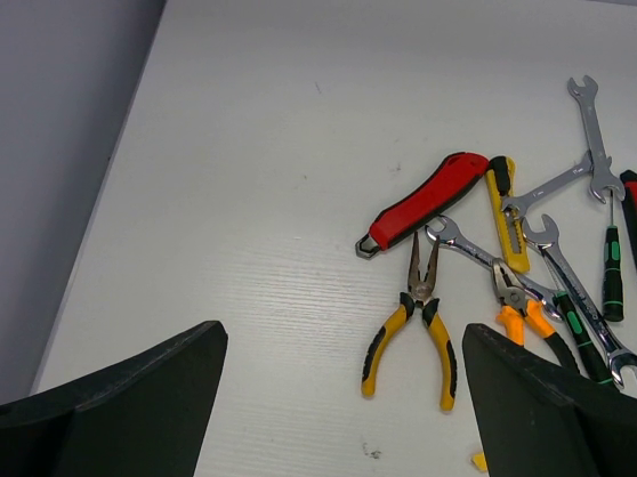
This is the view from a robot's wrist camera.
Q: When packing items in order from the camera's right side to its left side, would the gripper be packed before the red-handled cutter @ [460, 170]?
A: no
Q: Reading the photo as a north-up map, which of the yellow-and-black long-nose pliers @ [419, 288] or the red-handled cutter @ [460, 170] would you reach first when walking in from its northern edge?
A: the red-handled cutter
Q: Horizontally speaking, is the red-handled cutter @ [460, 170] between the silver wrench @ [605, 179] and the left edge of the image?
A: yes
Q: If this photo were flipped vertically, top to bottom, would the silver wrench @ [605, 179] be on the left or right side of the yellow-and-black long-nose pliers @ [419, 288]?
A: right
